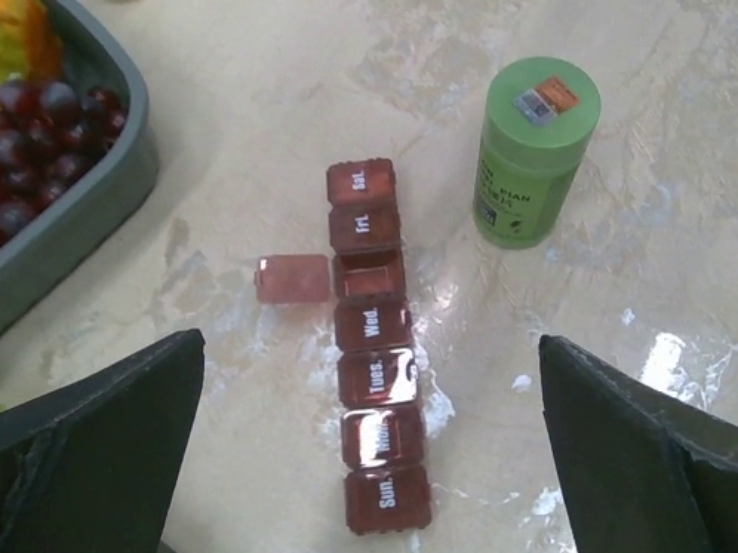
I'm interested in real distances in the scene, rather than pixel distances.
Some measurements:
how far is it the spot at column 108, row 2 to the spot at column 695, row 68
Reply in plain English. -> That's roughly 0.429 m.
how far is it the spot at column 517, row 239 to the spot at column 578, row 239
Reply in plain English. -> That's roughly 0.042 m.
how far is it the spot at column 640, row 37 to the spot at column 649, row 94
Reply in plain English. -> That's roughly 0.048 m.
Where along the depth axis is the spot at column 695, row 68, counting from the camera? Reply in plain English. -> About 0.365 m from the camera.
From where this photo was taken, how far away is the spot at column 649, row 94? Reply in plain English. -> Around 0.362 m.
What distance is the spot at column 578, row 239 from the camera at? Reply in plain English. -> Roughly 0.331 m from the viewpoint.
